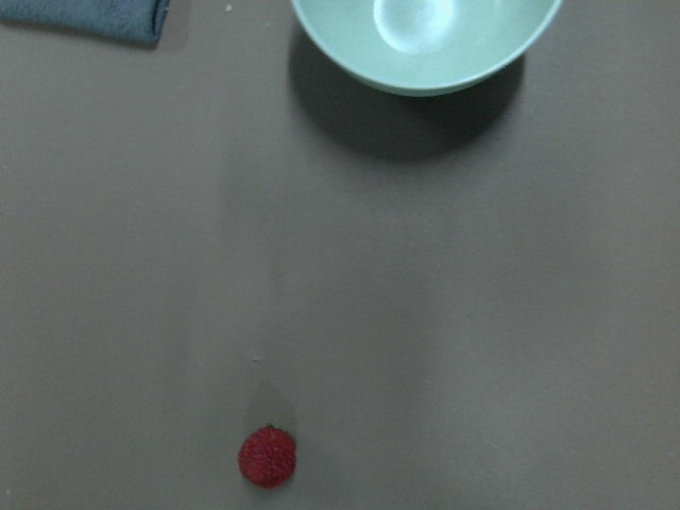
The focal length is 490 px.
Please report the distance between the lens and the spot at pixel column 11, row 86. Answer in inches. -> 12.1 in
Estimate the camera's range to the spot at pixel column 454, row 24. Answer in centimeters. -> 27.7 cm
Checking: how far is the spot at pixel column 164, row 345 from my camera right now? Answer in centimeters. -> 29.4 cm
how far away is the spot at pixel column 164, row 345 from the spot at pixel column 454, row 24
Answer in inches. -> 9.9 in
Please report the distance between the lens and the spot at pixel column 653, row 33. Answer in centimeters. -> 26.9 cm
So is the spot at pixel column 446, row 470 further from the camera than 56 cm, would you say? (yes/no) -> No
